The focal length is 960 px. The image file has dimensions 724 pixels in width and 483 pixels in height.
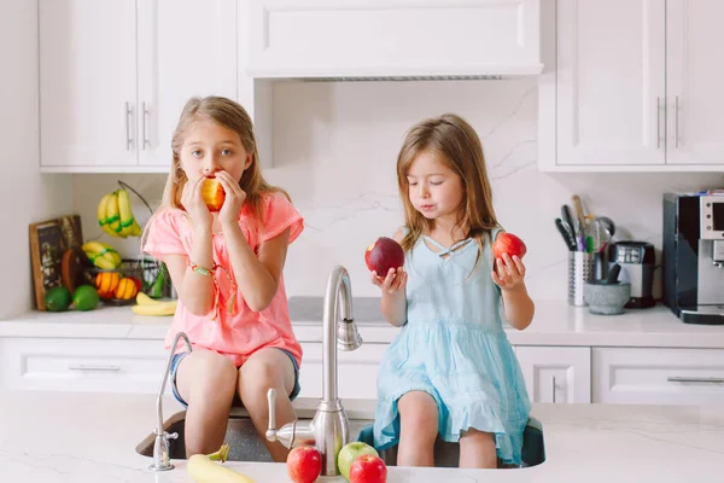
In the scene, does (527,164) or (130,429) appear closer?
(130,429)

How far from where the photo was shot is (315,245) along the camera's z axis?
3482 mm

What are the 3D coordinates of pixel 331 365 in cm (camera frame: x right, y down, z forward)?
(-5, 19, 146)

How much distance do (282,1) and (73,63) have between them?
75 centimetres

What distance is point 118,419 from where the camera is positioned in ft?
5.93

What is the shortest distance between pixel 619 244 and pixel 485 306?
1.49 m

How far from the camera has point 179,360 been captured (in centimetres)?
200

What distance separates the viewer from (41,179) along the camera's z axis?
3.31 meters

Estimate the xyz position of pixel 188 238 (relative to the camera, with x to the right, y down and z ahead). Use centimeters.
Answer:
(-37, -1, 208)

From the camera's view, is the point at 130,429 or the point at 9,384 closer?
the point at 130,429

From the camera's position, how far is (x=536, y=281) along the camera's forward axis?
3432 mm

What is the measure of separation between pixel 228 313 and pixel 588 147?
148 cm

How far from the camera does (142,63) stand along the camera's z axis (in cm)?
315

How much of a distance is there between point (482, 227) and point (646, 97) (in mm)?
1320

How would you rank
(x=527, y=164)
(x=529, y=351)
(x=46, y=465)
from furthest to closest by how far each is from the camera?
1. (x=527, y=164)
2. (x=529, y=351)
3. (x=46, y=465)

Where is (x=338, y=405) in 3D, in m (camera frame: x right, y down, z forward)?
(-0.04, 0.26, 1.50)

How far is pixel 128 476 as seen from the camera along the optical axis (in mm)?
1487

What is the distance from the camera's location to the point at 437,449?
72.5 inches

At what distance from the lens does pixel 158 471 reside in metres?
1.50

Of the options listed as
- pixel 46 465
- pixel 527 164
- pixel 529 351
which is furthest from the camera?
pixel 527 164

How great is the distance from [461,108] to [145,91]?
1093 millimetres

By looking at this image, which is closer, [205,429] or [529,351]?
[205,429]

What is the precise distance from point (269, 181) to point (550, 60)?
3.58 ft
